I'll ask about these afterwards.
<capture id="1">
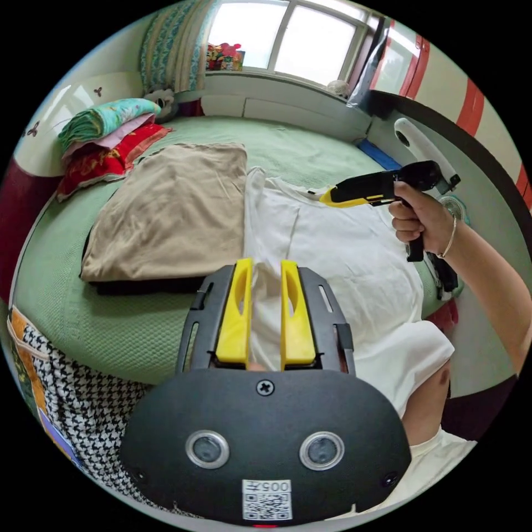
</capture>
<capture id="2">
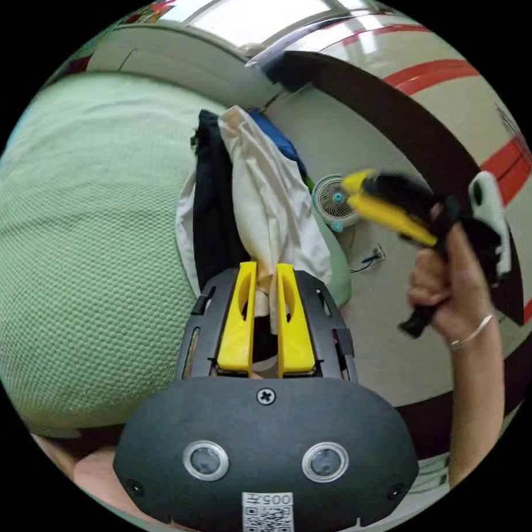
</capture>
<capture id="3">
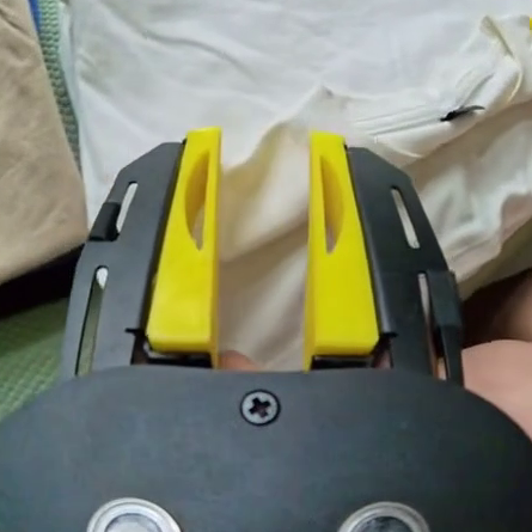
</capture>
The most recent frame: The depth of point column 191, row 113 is 182 millimeters.
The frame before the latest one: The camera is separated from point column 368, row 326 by 778 millimeters.
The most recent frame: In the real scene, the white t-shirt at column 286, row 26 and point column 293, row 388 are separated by 219 millimeters, point to point.
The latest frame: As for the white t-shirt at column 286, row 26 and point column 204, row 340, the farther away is the white t-shirt at column 286, row 26.
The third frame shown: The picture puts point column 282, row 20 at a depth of 184 millimeters.
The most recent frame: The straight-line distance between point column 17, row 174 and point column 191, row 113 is 106 millimeters.
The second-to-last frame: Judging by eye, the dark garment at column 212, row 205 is 156 millimeters from the camera.
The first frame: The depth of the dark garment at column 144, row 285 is 185 millimeters.
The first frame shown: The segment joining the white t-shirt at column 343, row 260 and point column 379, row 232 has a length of 189 millimeters.
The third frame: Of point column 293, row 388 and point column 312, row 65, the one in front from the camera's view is point column 293, row 388.
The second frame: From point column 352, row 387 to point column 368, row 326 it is 963 millimeters.
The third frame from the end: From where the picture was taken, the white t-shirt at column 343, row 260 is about 281 millimeters away.
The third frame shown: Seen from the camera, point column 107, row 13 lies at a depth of 170 millimeters.
